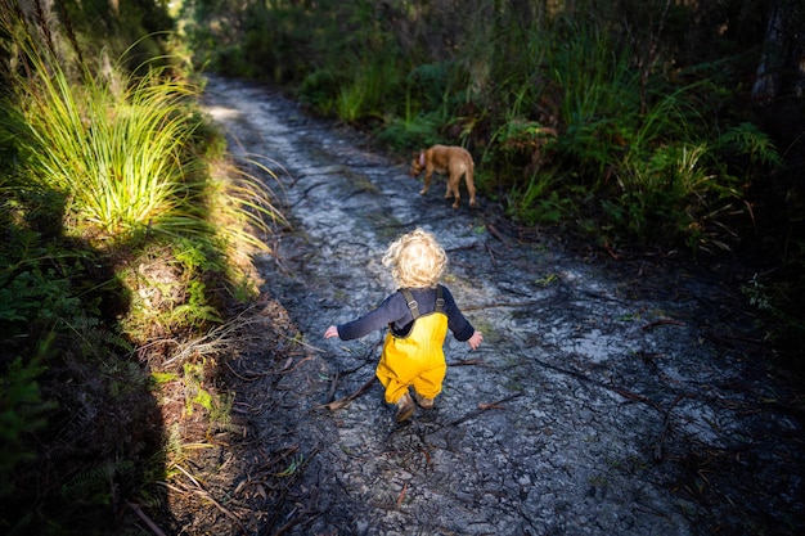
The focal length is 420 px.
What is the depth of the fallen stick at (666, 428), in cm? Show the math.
Endpoints: (680, 393), (655, 461)
Physical span ≈ 38.1 cm
Span in pixels = √((680 - 655)² + (461 - 393)²) = 72 px
Distance = focal length × physical span / span in pixels = 420 × 38.1 / 72 = 222.2 cm
